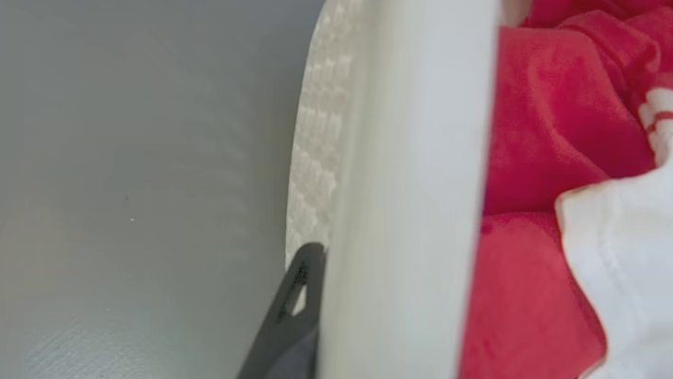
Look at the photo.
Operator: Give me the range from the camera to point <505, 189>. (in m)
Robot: about 0.141 meters
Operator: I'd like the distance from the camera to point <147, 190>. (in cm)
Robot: about 17.2 centimeters
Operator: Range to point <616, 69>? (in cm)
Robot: about 14.2 centimeters
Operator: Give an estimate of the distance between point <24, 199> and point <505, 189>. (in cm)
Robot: about 16.3 centimeters
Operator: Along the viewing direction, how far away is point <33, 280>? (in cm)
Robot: about 16.4 centimeters
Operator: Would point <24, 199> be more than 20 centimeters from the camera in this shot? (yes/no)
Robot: no
